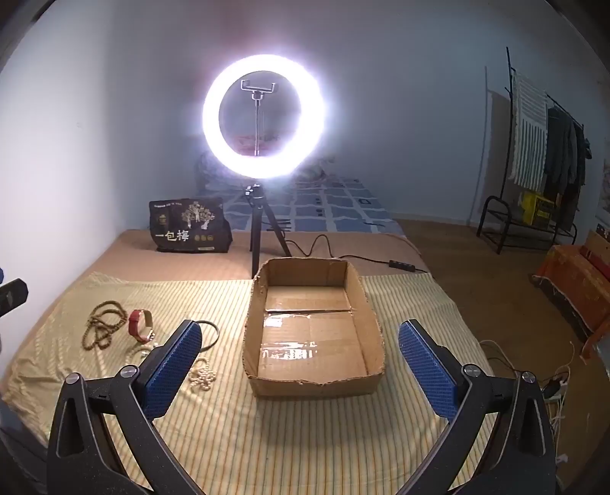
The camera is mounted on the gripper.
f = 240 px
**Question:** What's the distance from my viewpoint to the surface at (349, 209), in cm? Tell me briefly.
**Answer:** The distance from the camera to the surface at (349, 209) is 97.8 centimeters.

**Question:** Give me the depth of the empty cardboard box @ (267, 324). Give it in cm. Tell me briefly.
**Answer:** From the lens, the empty cardboard box @ (267, 324) is about 37.5 centimeters away.

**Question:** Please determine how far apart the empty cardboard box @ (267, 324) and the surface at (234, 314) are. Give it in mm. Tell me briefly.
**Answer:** The estimated distance from the surface at (234, 314) to the empty cardboard box @ (267, 324) is 68 millimeters.

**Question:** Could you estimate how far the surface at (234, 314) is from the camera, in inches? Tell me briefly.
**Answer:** The depth of the surface at (234, 314) is 15.7 inches.

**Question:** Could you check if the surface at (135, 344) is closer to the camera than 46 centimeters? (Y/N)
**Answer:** Y

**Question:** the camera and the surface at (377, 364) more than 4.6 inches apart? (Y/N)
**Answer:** Y

